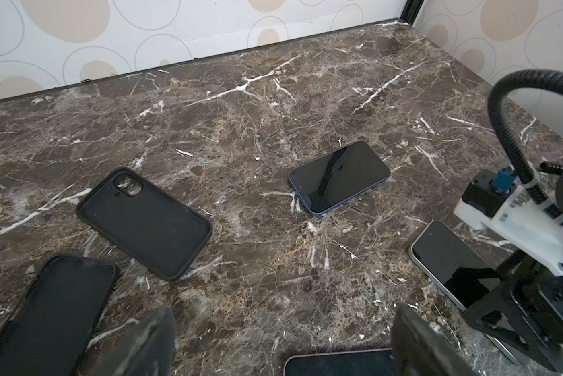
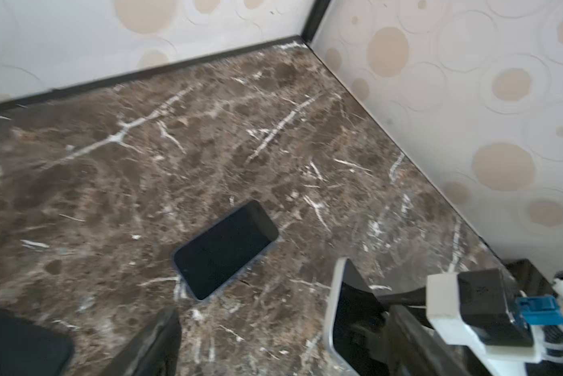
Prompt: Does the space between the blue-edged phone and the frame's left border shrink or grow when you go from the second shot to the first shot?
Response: grow

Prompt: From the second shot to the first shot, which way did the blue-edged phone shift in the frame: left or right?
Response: right

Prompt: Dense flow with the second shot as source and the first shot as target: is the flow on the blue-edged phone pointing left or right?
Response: right

